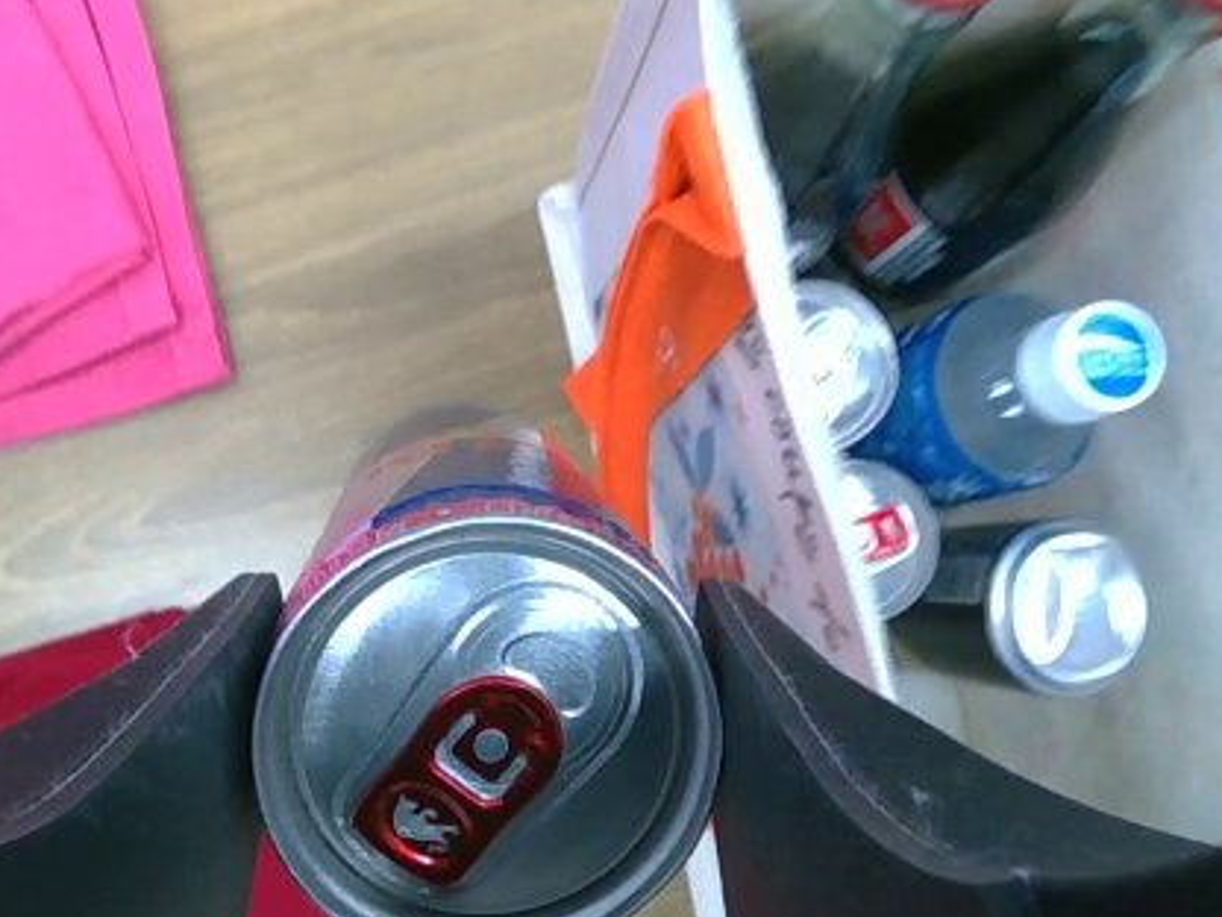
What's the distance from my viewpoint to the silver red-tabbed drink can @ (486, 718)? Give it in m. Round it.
about 0.12 m
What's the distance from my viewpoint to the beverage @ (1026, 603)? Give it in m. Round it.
about 0.36 m
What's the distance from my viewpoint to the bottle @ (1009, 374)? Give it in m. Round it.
about 0.33 m
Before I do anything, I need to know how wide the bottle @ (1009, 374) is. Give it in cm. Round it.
about 7 cm
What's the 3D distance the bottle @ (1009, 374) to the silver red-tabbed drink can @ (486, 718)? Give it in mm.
about 262 mm
